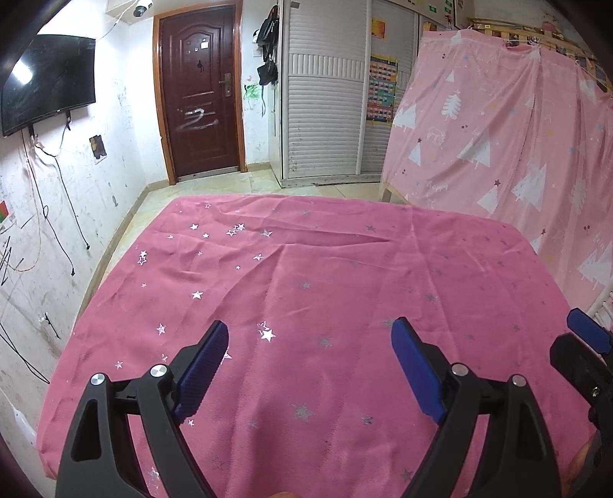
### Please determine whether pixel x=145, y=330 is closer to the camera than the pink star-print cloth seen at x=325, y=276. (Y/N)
Y

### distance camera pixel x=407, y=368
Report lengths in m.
approx. 0.094 m

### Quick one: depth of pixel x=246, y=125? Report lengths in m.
approx. 2.078 m

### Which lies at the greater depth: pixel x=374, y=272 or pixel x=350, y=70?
pixel x=350, y=70

